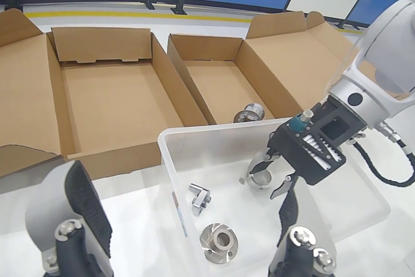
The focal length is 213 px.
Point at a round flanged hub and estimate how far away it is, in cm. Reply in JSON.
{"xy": [218, 242], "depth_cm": 30.4}
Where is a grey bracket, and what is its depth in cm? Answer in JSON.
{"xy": [199, 199], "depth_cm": 33.4}
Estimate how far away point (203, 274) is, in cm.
20.7
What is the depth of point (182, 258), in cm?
29.4
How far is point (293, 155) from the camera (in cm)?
21.6
